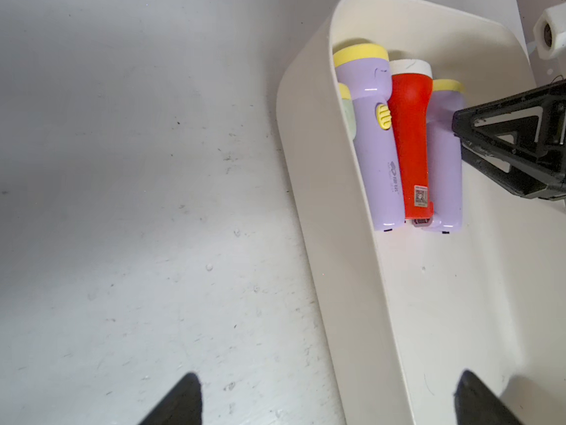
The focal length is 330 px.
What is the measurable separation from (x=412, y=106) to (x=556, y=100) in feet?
0.31

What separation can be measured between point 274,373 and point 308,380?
0.03m

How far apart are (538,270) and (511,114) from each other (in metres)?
0.16

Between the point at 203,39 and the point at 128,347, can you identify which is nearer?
the point at 128,347

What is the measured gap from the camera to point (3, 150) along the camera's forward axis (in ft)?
0.53

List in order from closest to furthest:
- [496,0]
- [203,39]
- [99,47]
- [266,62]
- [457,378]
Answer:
[99,47] < [203,39] < [266,62] < [457,378] < [496,0]

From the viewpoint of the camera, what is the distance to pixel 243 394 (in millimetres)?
199

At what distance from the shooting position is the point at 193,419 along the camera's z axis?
96 millimetres

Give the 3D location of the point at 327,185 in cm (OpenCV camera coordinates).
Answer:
(2.4, -1.3, 17.6)

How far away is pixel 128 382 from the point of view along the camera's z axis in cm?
17.4

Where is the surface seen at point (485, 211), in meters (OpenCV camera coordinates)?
(0.217, -0.001, 0.331)

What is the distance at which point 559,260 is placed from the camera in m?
0.28

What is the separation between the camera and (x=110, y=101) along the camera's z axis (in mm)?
184

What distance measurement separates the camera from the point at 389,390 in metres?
0.16

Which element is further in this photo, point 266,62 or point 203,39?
point 266,62

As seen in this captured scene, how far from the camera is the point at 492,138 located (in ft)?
0.73

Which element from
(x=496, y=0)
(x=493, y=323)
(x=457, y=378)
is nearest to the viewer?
(x=457, y=378)

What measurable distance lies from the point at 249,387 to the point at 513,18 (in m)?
0.58

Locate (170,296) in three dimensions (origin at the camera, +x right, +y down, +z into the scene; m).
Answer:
(-0.057, 0.041, 0.187)

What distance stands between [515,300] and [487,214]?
3.52 inches

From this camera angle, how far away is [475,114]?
228 mm

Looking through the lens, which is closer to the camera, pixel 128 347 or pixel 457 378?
pixel 128 347

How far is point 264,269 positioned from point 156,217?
68 mm
